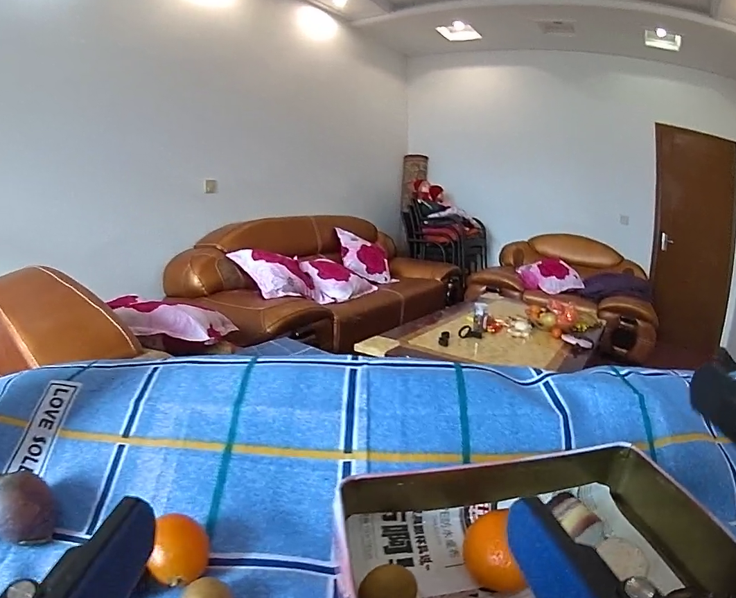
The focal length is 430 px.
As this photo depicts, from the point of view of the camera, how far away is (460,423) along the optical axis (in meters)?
0.27

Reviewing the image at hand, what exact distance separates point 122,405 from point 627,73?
465.4cm

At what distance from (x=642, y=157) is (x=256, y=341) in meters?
3.78

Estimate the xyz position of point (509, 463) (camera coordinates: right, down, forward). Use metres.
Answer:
(0.083, 0.090, 0.220)

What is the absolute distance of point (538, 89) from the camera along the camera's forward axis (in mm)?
3686

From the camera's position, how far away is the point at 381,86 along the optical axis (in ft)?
13.02

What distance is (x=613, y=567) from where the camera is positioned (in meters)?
0.15

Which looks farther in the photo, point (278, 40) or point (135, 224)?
point (278, 40)

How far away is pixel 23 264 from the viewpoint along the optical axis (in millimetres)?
1573

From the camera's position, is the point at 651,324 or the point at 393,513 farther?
the point at 651,324

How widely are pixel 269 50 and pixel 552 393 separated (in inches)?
128.28

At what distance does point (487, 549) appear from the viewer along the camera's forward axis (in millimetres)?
171

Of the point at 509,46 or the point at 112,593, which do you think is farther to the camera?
the point at 509,46

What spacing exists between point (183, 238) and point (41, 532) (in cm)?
247.3

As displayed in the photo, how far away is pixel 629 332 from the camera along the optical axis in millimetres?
2598

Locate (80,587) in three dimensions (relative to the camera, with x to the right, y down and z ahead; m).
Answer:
(-0.055, 0.053, 0.053)

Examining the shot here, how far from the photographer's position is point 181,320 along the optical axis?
128.9 centimetres

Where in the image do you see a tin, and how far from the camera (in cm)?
(480,476), 21.9 cm
